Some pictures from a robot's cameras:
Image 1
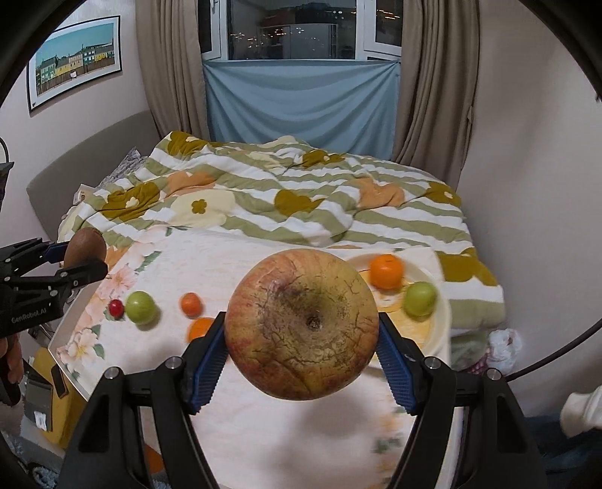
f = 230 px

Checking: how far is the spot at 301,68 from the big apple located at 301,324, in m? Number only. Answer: 1.565
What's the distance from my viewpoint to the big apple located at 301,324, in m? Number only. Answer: 0.083
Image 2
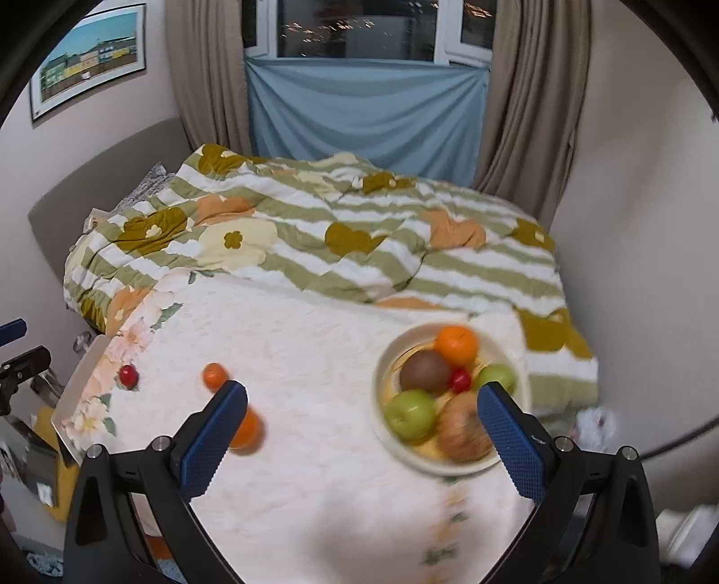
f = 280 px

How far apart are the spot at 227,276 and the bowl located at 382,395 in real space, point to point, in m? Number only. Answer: 0.355
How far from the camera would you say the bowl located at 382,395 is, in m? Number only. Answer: 0.308
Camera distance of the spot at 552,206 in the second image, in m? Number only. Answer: 1.026
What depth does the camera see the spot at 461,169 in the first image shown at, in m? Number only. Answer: 1.038
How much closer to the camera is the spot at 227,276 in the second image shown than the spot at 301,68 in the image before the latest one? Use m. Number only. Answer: 0.614
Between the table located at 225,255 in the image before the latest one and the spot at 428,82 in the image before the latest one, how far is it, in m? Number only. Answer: 1.301
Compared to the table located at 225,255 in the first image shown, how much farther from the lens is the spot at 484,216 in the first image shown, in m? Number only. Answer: 0.406
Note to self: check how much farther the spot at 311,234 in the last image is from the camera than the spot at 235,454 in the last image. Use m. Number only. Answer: 0.535
